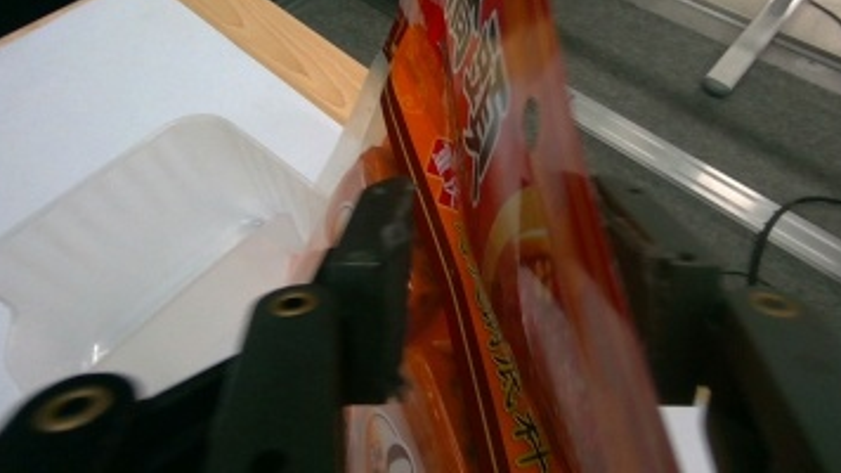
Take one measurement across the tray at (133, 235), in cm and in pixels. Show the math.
True size ≈ 16.0 cm
Opposite edges: (9, 366), (298, 173)
Size in pixels = √((298 - 9)² + (366 - 173)²) = 348 px
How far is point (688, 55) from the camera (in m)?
1.313
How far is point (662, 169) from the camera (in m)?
1.130
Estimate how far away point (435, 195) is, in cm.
14.1
